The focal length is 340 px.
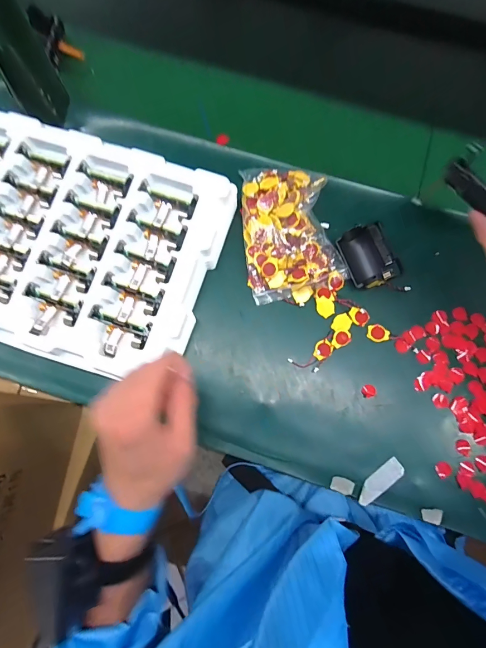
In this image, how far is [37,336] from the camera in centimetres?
35.7

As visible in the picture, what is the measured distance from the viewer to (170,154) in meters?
0.442

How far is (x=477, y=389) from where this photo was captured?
0.386m

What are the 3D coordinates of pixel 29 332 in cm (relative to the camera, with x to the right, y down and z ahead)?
(-22.4, 0.8, 35.6)

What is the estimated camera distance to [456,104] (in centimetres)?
54.8

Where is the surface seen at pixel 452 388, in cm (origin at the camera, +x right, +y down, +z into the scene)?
(23.9, 7.4, 38.6)

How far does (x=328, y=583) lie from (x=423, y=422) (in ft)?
0.715

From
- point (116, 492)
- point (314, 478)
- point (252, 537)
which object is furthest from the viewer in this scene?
point (314, 478)

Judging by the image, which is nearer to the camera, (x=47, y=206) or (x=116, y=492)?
(x=116, y=492)

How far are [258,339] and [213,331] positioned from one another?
0.055m

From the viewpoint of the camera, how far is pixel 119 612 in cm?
26.5

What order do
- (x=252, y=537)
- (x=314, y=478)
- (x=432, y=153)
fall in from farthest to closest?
(x=432, y=153) → (x=314, y=478) → (x=252, y=537)

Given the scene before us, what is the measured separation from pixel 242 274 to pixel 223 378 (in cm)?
12.7

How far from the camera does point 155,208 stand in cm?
38.5

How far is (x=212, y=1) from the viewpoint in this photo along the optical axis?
603 millimetres

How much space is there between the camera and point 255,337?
399 millimetres

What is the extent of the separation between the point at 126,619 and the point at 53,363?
240mm

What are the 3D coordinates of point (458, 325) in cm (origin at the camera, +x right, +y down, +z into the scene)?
(25.4, 0.2, 40.0)

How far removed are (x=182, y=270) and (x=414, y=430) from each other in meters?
0.313

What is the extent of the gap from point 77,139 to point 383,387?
45.2 cm

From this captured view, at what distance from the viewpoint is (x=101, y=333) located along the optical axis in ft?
1.194

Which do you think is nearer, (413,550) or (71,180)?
(413,550)

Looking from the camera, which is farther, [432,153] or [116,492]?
[432,153]
